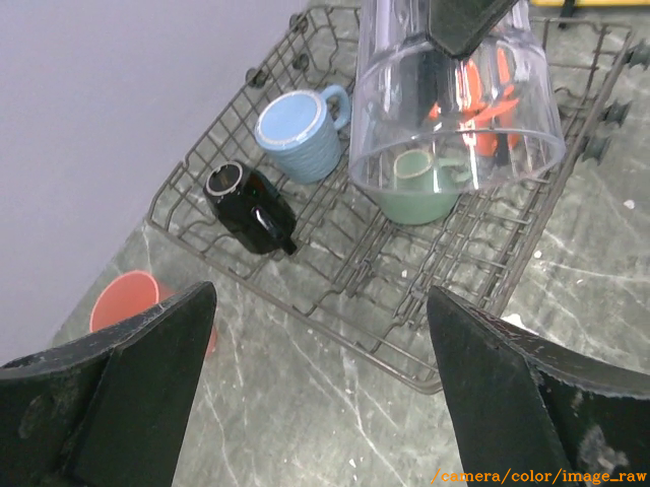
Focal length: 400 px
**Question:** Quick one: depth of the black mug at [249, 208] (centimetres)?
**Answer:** Estimated at 45.7 cm.

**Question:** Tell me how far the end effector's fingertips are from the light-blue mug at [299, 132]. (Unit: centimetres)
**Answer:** It's 37.8 cm.

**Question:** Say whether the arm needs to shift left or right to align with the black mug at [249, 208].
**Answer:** Left for the black mug at [249, 208].

